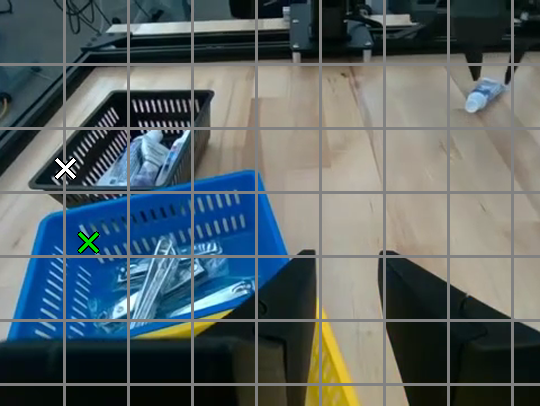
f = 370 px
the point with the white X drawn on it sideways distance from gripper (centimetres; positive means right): -22.6
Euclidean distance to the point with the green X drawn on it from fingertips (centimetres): 23.9
